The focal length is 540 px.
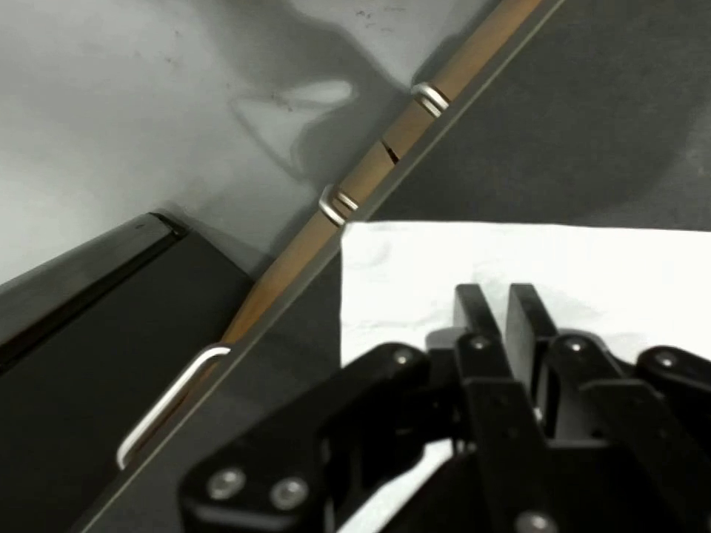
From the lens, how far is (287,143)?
3.325 feet

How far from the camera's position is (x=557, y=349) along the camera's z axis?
0.123m

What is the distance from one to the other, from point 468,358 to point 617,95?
0.349ft

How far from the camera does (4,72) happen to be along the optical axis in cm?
99.1

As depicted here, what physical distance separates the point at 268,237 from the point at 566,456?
3.293 feet

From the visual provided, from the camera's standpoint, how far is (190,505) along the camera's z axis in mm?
80

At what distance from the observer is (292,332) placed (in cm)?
19.2

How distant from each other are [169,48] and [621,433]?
1.034 metres

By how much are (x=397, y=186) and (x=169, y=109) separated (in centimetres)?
92.7

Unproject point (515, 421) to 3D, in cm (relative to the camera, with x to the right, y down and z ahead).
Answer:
(2.7, 2.6, 9.0)

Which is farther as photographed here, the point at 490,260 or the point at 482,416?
the point at 490,260

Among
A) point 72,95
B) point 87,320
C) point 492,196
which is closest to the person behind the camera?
point 492,196

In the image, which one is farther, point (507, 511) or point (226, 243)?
point (226, 243)

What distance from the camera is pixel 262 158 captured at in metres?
1.024

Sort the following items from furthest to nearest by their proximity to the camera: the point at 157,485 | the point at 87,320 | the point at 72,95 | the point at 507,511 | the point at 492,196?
the point at 72,95 > the point at 87,320 > the point at 157,485 > the point at 492,196 > the point at 507,511

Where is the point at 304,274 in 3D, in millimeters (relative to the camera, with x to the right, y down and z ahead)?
(-18, 3, 195)

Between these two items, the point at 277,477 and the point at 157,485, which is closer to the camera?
the point at 277,477

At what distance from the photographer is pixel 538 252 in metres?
0.179

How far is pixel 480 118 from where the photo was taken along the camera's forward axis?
0.170 m

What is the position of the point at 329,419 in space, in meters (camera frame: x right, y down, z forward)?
(-0.005, 0.028, 0.099)

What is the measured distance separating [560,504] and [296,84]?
3.237 ft

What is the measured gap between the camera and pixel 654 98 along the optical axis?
0.167 meters

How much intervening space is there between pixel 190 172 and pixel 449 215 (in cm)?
93.2
